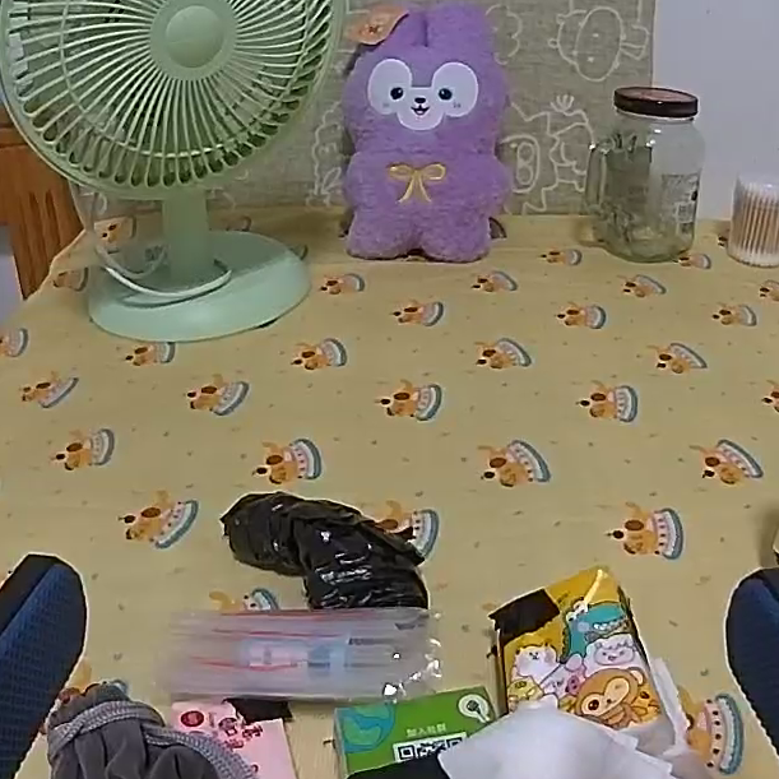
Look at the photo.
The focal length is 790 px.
the purple plush physical width = 12 centimeters
3D distance between the purple plush at (427, 101) and the green fan at (165, 21) = 27 centimeters
